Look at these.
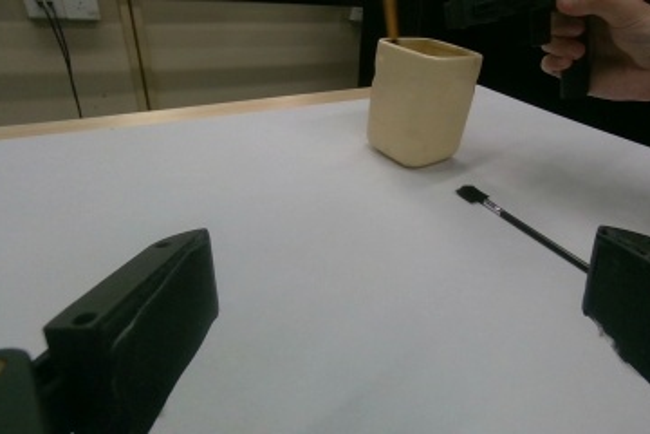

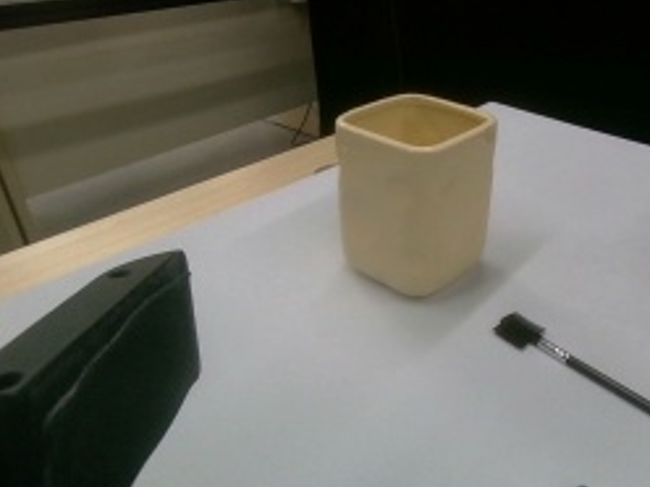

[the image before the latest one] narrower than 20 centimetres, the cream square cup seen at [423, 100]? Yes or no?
yes
